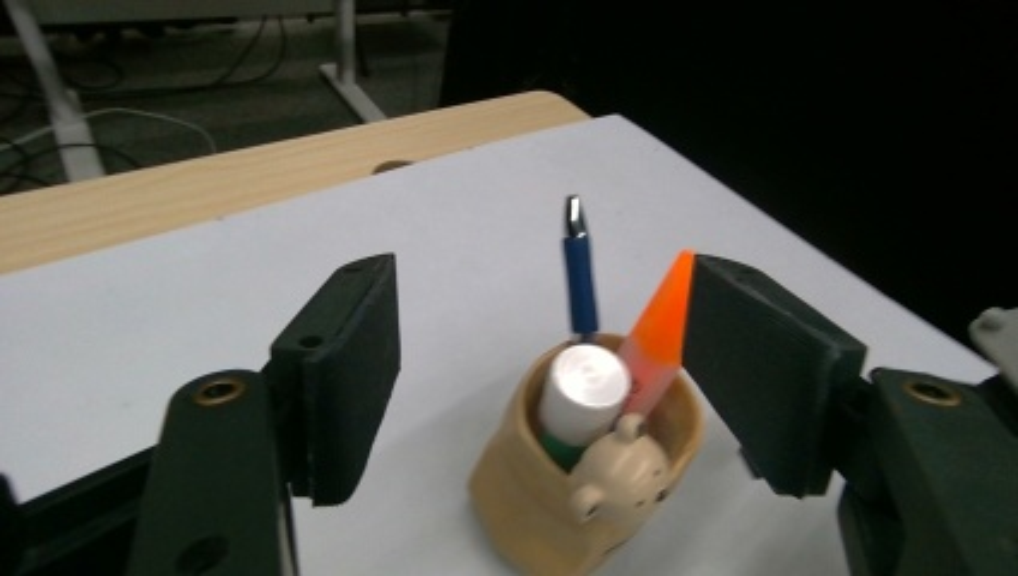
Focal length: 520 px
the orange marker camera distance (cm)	19.7
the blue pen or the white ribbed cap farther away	blue pen
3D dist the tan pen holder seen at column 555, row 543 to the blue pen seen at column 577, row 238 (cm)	11.4
